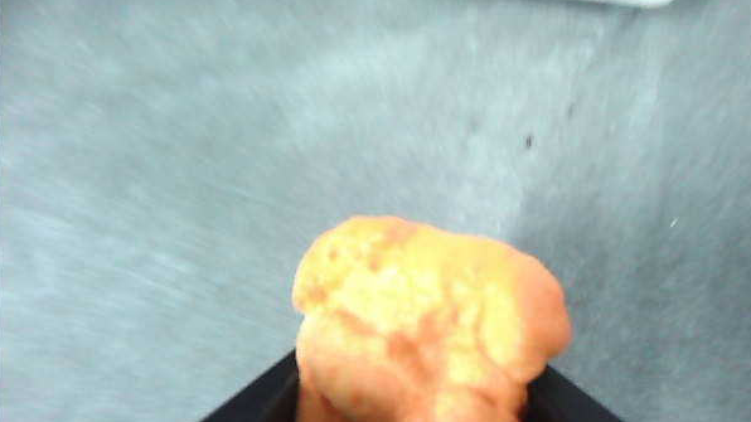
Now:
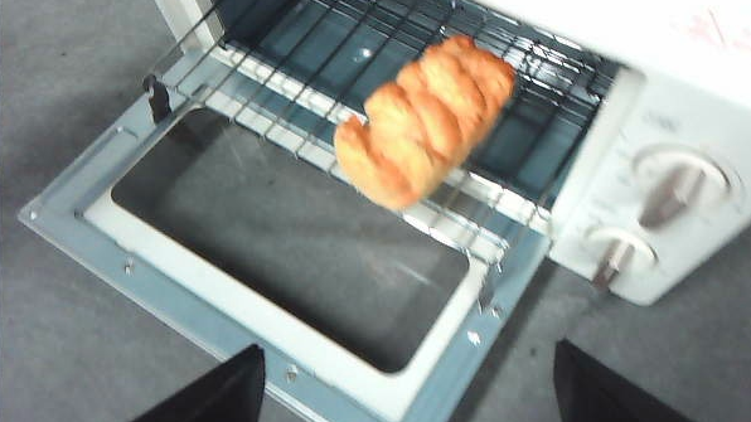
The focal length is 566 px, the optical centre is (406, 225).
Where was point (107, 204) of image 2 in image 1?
out of view
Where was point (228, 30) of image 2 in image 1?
out of view
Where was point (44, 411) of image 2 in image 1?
out of view
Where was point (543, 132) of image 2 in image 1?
out of view
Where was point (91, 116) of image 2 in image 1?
out of view
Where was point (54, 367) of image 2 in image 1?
out of view
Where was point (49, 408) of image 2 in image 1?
out of view
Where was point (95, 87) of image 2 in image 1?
out of view
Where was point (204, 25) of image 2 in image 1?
out of view
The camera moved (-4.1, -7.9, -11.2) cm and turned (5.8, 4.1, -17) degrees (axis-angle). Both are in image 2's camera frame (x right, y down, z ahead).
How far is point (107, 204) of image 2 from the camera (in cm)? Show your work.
Same point in image 1: out of view, so can't triangulate
Depth ≈ 37.1 cm
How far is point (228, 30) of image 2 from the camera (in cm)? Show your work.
Same point in image 1: out of view, so can't triangulate
Depth ≈ 39.2 cm
